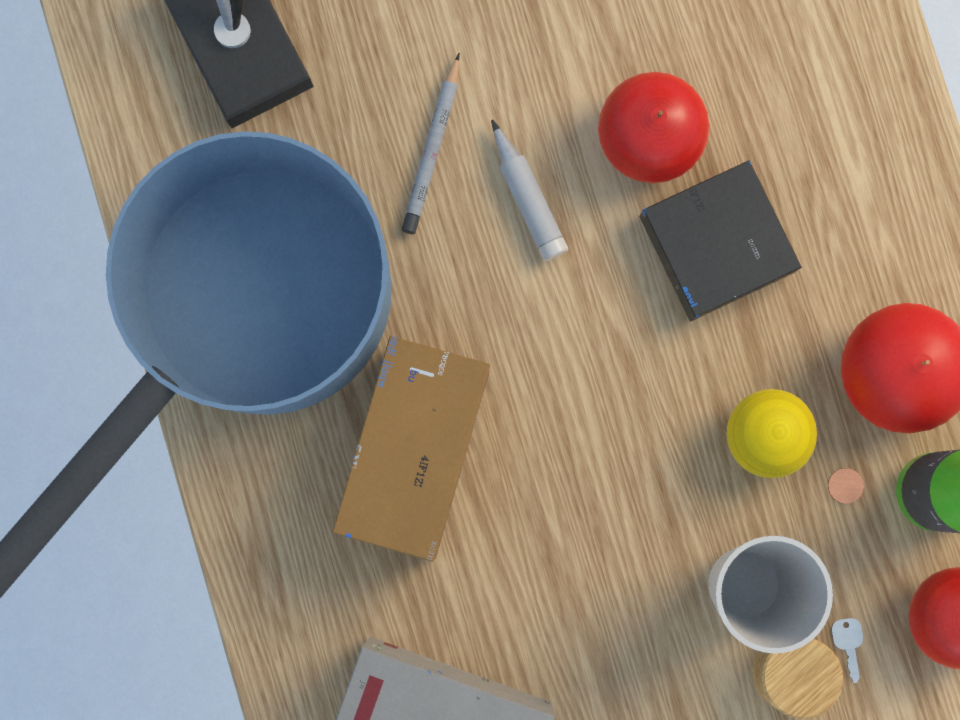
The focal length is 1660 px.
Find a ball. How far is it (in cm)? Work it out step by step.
Pixel: (771, 433)
Edge pixels: (727, 433), (816, 433)
Size in pixels = 816 - 727 = 89 px
Actual size: about 5.5 cm
Depth = focal length * actual size / size in pixels = 1660 * 5.5 / 89 = 102.6 cm
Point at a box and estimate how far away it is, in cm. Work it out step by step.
Pixel: (719, 240)
Edge pixels: (664, 267), (775, 213)
Size in pixels = sqrt((775 - 664)^2 + (267 - 213)^2) = 123 px
Actual size: about 8.0 cm
Depth = focal length * actual size / size in pixels = 1660 * 8.0 / 123 = 108.0 cm
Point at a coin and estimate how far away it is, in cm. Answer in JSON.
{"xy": [845, 485], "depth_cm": 108.1}
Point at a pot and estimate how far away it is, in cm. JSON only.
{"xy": [228, 299], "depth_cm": 108.9}
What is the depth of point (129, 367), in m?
1.95
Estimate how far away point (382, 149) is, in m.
1.10
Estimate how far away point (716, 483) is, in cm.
108.3
